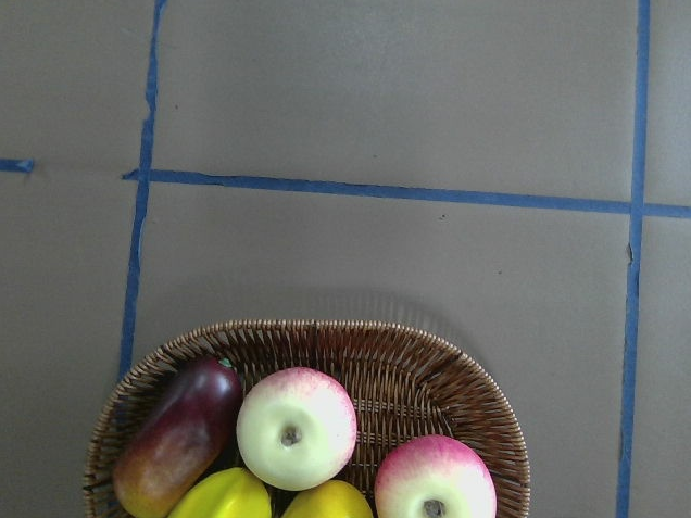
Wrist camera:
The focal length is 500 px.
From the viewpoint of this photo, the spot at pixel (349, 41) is 41.4 centimeters away.
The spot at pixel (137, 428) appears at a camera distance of 37.1 centimeters.
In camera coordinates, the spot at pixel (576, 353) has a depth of 40.6 centimeters.
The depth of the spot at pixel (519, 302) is 40.7 centimeters.
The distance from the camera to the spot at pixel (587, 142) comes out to 41.3 centimeters.
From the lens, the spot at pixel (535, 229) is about 41.0 centimeters away.
